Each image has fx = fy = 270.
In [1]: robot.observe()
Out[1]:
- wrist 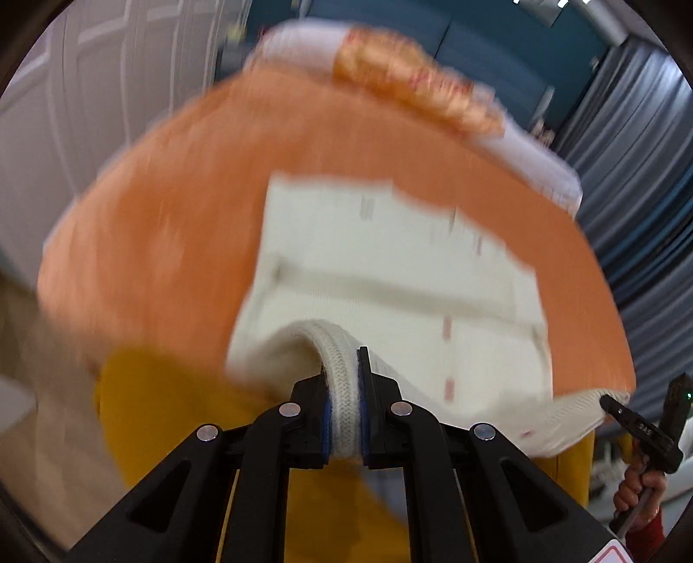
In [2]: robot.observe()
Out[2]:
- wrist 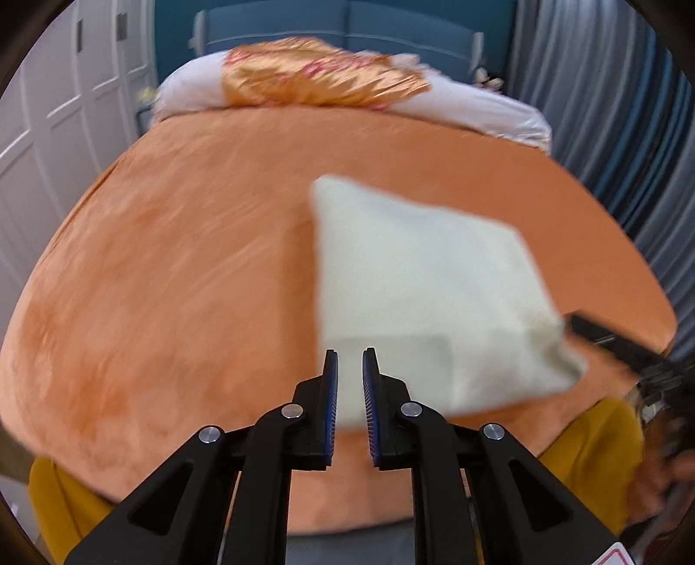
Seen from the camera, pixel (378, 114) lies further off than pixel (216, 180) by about 35 centimetres.
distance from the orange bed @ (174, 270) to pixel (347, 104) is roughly 82 centimetres
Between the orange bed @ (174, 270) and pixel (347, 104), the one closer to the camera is the orange bed @ (174, 270).
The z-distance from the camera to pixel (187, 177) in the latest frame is 42 centimetres.
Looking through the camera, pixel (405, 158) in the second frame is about 51 centimetres away.
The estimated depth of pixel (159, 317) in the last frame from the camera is 23 centimetres.
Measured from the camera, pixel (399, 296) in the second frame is 20 centimetres away.
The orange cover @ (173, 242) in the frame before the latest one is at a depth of 29 centimetres.
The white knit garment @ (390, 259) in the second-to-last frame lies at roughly 38 centimetres from the camera.
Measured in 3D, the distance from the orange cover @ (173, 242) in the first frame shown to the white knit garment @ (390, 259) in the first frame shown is 30 centimetres.
